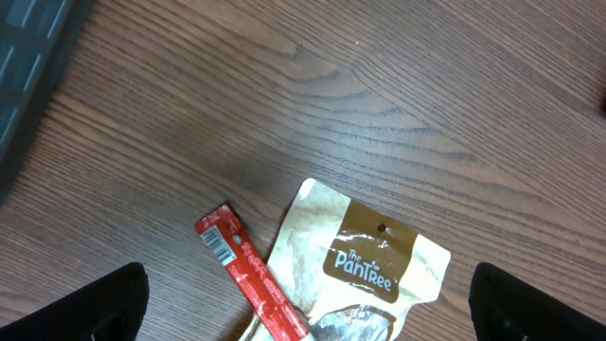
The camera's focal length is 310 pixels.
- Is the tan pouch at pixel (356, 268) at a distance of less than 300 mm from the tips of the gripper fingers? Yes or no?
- yes
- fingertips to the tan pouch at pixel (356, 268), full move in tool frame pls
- 44 mm to the right; 110 mm down; 121 mm forward
